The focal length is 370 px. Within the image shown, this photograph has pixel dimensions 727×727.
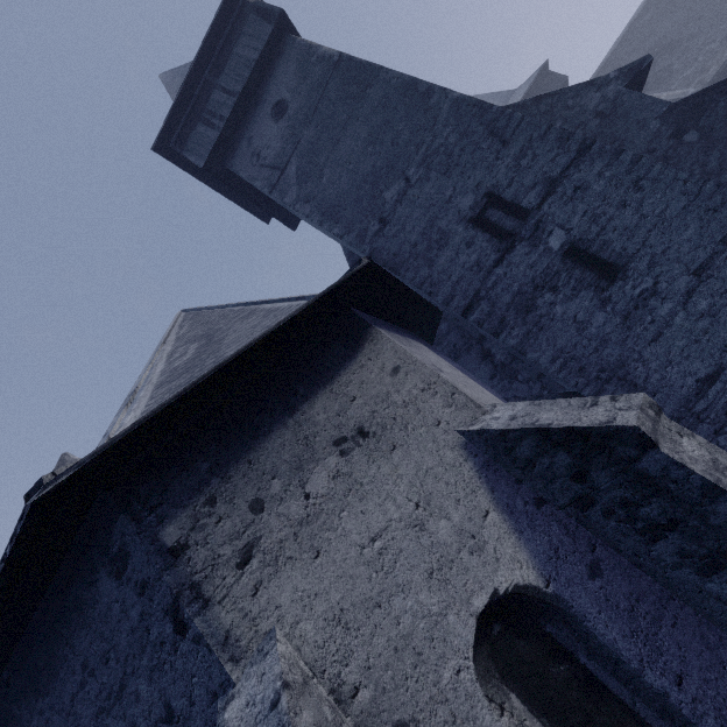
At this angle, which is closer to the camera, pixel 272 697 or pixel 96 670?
pixel 272 697

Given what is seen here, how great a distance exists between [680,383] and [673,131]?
562cm

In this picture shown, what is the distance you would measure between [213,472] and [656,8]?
3158cm

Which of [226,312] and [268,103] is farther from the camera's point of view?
[268,103]

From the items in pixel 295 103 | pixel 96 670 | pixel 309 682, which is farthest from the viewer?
pixel 295 103

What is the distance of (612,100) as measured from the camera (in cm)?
786

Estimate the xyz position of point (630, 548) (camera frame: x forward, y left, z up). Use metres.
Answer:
(3.28, -2.38, -1.64)

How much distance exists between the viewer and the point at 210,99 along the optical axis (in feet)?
29.8

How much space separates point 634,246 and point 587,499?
4.17 meters

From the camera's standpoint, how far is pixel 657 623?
3.07m

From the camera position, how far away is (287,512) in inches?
140

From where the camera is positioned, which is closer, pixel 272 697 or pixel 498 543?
pixel 272 697

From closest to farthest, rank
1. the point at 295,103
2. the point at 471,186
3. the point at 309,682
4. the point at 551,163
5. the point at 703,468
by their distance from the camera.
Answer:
1. the point at 309,682
2. the point at 703,468
3. the point at 551,163
4. the point at 471,186
5. the point at 295,103

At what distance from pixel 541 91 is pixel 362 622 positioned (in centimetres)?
2781

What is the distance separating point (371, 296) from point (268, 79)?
7108mm

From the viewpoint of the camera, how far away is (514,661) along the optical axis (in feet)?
9.97

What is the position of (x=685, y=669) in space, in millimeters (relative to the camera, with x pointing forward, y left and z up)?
(2908, -2549, -2421)

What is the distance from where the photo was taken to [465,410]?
13.7 feet

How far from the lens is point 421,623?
10.0 ft

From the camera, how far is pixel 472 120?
6683 mm

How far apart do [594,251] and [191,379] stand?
6123 mm

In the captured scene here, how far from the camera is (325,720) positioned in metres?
2.52

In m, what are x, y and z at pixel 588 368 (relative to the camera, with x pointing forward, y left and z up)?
(5.69, -3.46, -0.08)
